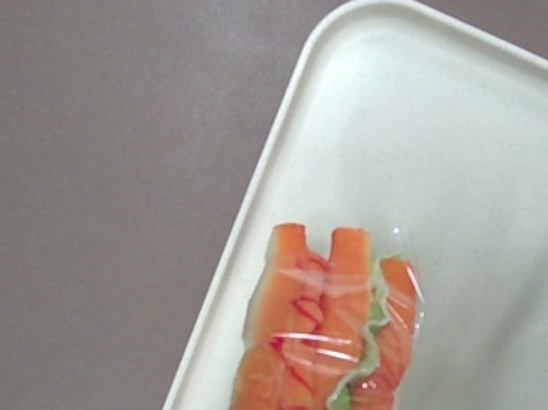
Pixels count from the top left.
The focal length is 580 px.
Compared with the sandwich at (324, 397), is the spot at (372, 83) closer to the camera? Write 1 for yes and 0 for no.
0

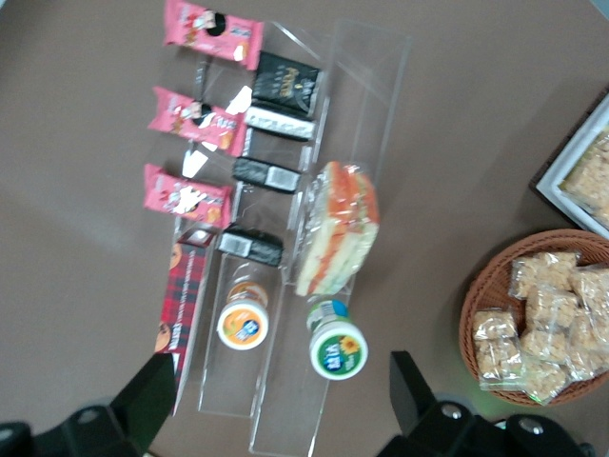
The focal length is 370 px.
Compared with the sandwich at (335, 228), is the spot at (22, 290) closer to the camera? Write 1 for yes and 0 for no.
0

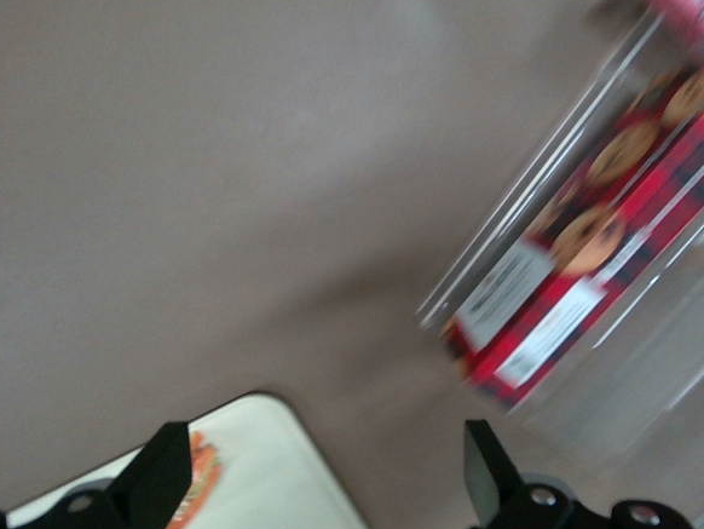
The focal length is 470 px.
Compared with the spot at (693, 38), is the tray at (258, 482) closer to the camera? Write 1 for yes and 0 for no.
0

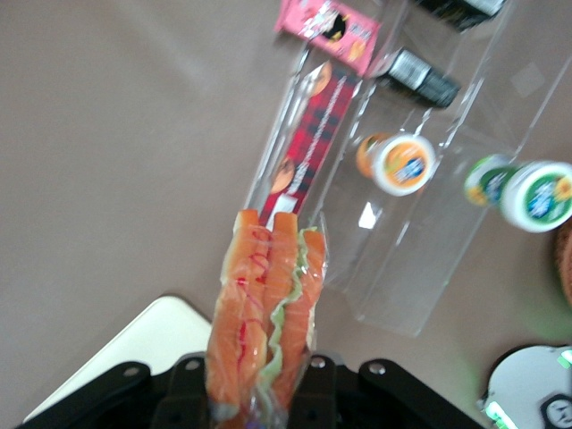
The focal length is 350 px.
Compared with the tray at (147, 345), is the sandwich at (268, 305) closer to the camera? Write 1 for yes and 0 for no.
1

